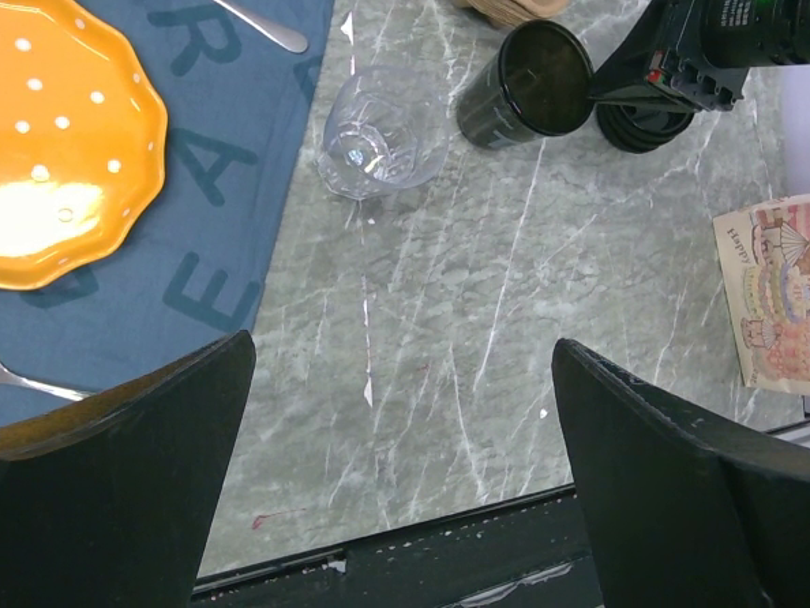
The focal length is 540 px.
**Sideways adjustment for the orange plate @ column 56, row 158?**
23.2 centimetres left.

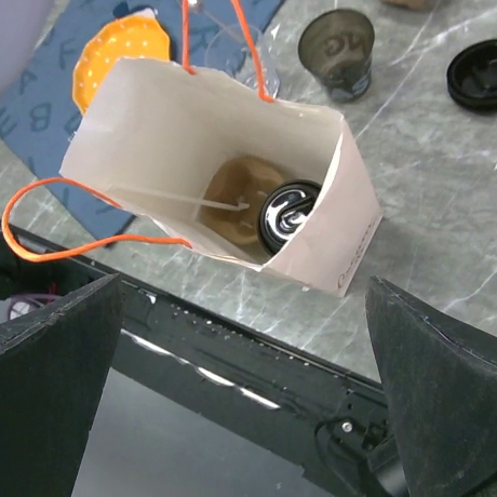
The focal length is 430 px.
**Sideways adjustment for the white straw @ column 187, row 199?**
8.4 centimetres left.

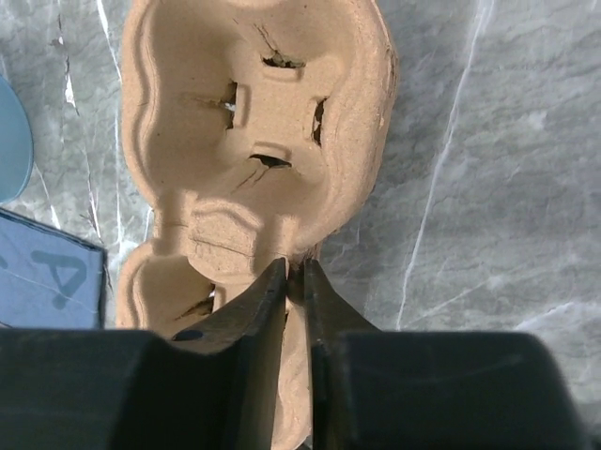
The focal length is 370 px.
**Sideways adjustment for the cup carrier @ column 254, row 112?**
2.1 centimetres left.

